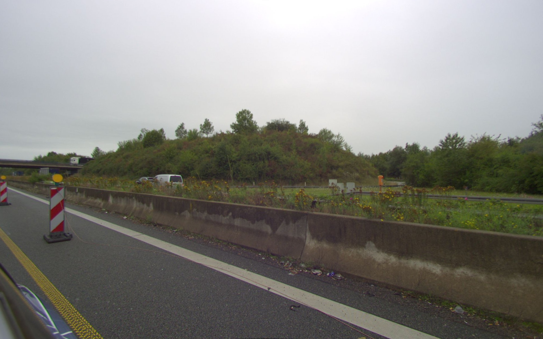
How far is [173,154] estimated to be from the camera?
228 ft

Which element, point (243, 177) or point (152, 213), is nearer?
point (152, 213)

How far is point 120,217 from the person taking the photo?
980 centimetres

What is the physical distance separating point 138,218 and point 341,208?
649cm

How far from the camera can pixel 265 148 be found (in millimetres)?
61821

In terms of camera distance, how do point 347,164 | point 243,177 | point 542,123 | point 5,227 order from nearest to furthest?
1. point 5,227
2. point 542,123
3. point 243,177
4. point 347,164

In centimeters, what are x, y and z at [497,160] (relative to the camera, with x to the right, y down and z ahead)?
(2689, -93, 3304)

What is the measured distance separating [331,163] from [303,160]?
6.47m

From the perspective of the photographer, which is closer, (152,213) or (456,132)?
(152,213)

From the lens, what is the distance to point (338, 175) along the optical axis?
63689 mm

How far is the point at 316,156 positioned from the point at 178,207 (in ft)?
200

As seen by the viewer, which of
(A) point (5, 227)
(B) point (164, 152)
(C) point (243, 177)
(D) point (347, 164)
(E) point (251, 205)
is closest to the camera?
(E) point (251, 205)

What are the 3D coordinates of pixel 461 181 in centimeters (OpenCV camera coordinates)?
(2499, 159, 3624)

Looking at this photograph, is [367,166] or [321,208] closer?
[321,208]

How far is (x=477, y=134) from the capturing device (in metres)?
37.1

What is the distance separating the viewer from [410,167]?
149ft

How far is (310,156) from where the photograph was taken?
223ft

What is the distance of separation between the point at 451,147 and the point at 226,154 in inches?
1545

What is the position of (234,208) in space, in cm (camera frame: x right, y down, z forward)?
(-69, 83, 598)

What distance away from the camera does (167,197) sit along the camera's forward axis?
8163mm

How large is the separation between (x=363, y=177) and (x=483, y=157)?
1271 inches

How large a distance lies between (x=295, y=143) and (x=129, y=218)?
61.4 meters

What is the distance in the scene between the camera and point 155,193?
961 cm
